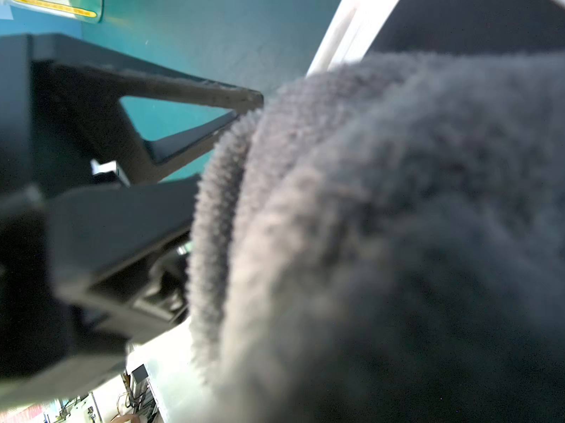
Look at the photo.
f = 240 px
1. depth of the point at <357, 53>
The point at <357, 53> sits about 9.1 cm away.
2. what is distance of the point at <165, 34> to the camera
Roughly 20.2 cm.
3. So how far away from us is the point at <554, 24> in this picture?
Close to 5.4 cm.
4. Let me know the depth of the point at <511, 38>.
Somewhere near 6.0 cm.
